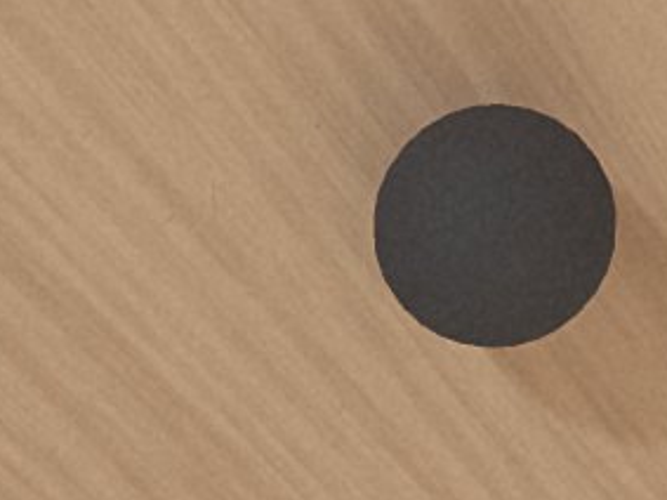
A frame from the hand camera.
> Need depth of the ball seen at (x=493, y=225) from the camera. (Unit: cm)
Around 17.2 centimetres.
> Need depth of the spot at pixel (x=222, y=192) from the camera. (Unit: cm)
Around 21.4 centimetres.
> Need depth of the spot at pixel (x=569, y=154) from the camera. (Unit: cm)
Around 17.8 centimetres.
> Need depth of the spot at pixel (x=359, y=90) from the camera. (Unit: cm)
Around 20.6 centimetres.
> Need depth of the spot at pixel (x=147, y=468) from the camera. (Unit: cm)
Around 24.0 centimetres.
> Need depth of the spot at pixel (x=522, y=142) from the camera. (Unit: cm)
Around 17.7 centimetres.
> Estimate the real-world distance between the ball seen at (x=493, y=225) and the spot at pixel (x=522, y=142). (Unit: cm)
Around 1.5 centimetres.
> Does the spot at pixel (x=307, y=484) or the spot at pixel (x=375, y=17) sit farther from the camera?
The spot at pixel (x=307, y=484).
